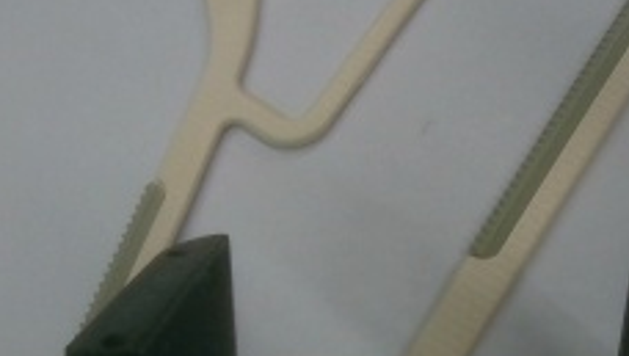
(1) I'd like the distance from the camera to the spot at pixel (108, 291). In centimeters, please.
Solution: 14.6 cm.
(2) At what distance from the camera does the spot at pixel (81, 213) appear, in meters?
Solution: 0.156 m.
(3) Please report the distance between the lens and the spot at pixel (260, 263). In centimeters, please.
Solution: 14.2 cm.
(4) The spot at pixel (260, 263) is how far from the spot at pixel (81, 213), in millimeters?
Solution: 49 mm.
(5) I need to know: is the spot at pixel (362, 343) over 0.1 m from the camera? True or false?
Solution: True.
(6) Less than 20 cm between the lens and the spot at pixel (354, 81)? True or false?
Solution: True.
